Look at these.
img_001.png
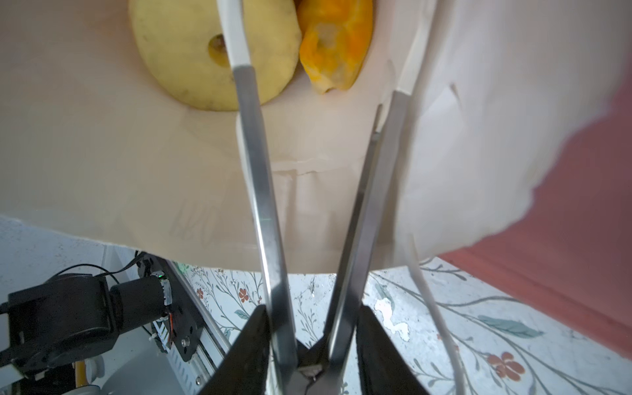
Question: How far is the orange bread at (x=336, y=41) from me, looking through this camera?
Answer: ~11.8 centimeters

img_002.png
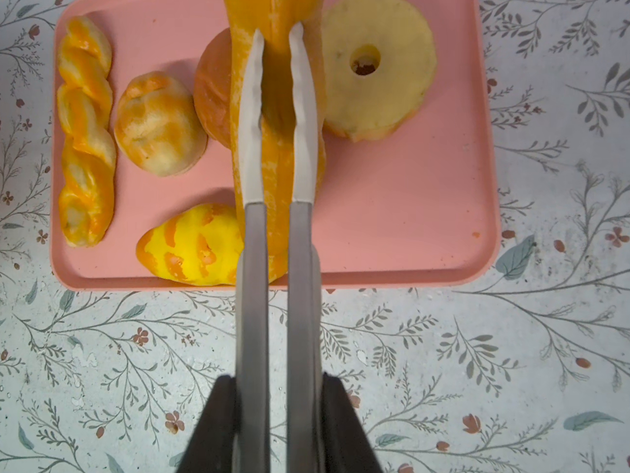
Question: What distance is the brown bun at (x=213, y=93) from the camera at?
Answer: ~22.6 centimeters

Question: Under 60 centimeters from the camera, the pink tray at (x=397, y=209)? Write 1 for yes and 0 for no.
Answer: 1

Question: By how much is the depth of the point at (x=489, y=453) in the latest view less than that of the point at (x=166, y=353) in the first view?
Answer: 11.5 centimeters

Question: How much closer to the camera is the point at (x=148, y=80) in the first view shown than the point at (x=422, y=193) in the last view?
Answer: 12.0 centimeters

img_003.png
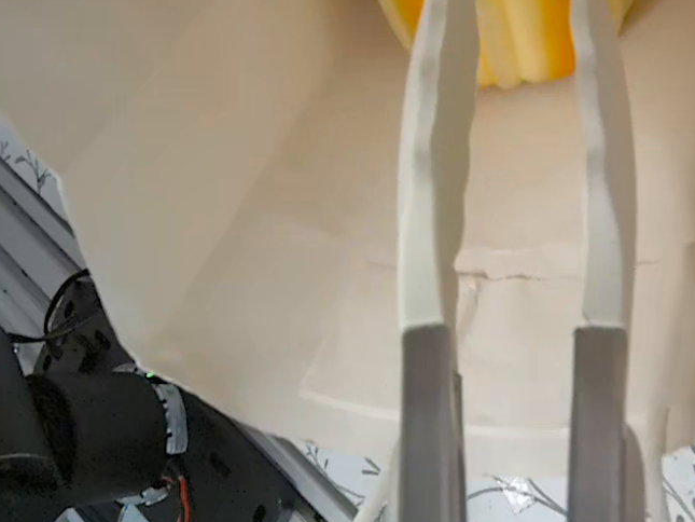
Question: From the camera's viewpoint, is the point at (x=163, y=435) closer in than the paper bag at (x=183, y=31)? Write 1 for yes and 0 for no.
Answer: 0

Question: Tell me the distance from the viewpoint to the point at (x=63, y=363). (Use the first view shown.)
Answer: ~23.8 centimeters

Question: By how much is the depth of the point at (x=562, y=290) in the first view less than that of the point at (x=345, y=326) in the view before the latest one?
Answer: 14.6 centimeters

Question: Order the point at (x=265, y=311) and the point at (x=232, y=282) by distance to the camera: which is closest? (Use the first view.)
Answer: the point at (x=265, y=311)

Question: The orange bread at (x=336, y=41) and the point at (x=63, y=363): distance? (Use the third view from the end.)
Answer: ~39.6 centimeters

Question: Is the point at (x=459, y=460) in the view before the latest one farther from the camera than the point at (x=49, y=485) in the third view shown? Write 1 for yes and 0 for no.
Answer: 0

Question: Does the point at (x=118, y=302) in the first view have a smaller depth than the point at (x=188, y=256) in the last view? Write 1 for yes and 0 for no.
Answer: 0

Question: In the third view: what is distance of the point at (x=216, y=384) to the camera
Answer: ~18.1 centimeters

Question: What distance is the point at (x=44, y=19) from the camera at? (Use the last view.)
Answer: ~15.6 centimeters

